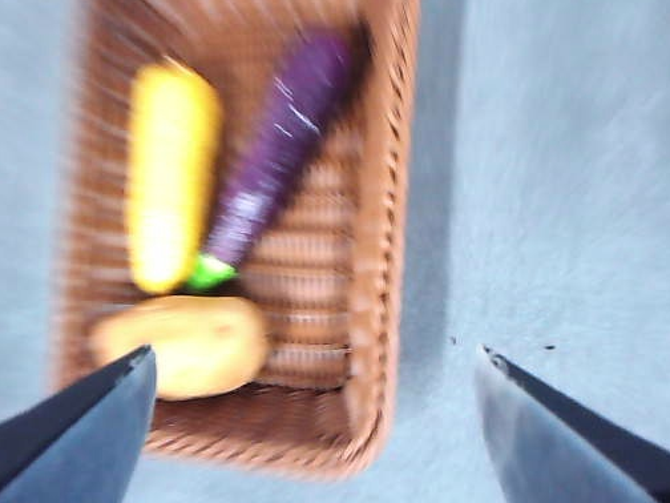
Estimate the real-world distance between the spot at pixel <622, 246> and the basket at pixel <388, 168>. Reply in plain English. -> roughly 0.144m
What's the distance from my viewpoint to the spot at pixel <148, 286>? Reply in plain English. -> The camera is 0.338m from the spot at pixel <148, 286>.
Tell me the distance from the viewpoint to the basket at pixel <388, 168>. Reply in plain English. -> The camera is 0.304m from the basket at pixel <388, 168>.
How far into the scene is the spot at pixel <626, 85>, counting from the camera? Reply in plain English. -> It's 0.345m away.
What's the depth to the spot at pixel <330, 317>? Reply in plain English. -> Estimated at 0.359m.
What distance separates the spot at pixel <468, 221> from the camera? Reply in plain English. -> Around 0.358m.
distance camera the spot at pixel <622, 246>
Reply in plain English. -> Close to 0.340m.
